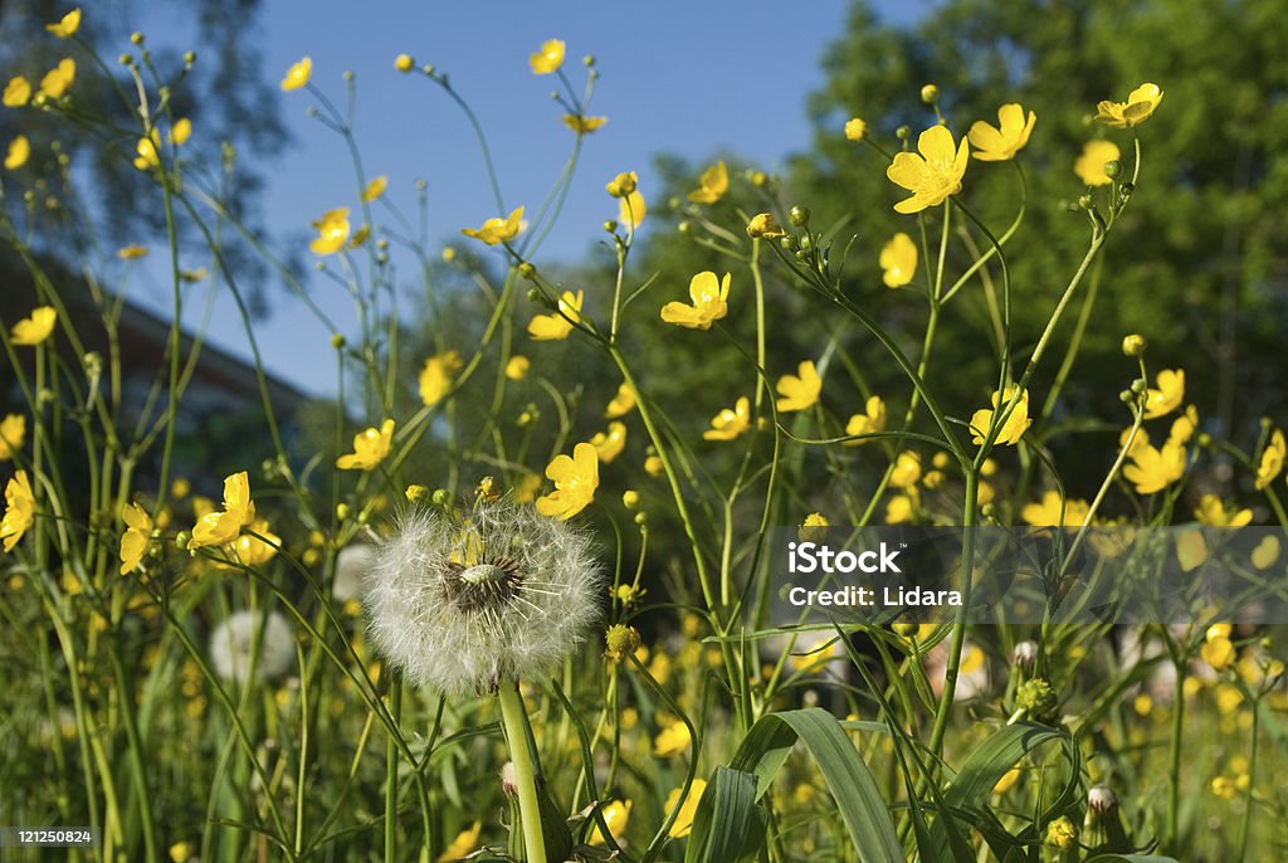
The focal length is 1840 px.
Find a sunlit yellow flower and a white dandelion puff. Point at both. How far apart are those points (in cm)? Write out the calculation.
Sunlit yellow flower: at (930, 170), depth ≈ 40.7 cm
White dandelion puff: at (479, 595), depth ≈ 39.5 cm
Offset in the image plane ≈ 13.5 cm
Depth offset = 40.7 - 39.5 = 1.2 cm
Distance = √(offset in the image plane² + depth offset²) = √(13.5² + 1.2²) = 13.6 cm
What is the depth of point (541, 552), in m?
0.404
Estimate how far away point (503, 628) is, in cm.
39.0
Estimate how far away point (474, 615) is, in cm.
39.2
